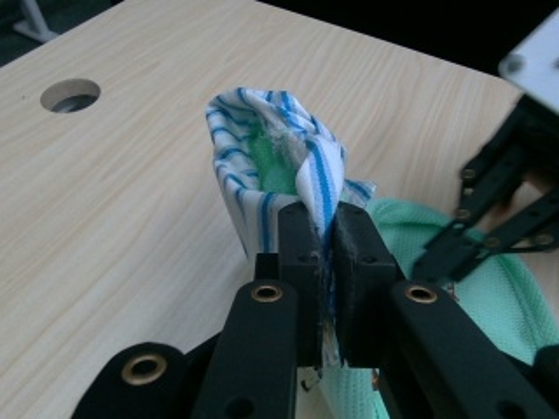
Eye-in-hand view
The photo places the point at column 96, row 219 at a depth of 25.8 cm.
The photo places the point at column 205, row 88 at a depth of 35.1 cm.
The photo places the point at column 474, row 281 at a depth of 24.2 cm.
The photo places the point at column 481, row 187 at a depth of 19.7 cm.
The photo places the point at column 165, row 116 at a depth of 32.4 cm.
